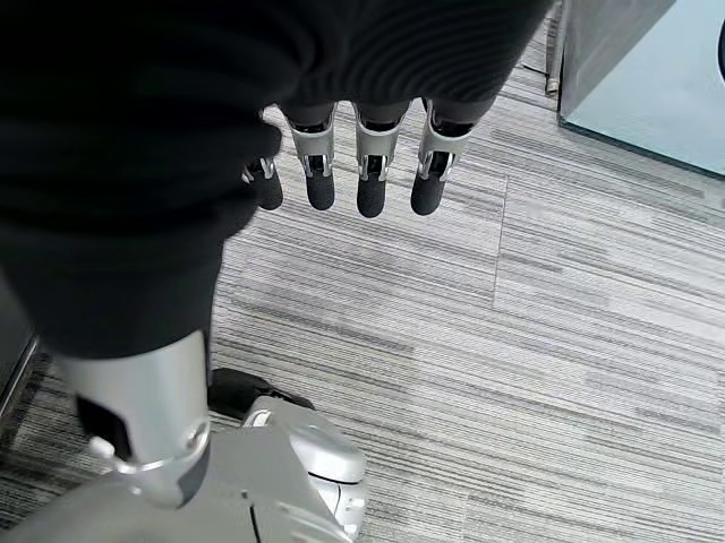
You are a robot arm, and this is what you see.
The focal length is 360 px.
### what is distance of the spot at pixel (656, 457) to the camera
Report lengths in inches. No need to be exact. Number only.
23

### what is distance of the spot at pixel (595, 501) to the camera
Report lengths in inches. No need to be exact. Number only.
22

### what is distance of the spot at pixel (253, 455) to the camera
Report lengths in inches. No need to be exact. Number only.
9

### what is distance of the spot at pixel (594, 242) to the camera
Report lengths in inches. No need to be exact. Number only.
27

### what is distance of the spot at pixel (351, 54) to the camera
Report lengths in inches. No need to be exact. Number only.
3

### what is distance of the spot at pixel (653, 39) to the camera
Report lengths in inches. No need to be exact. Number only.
22

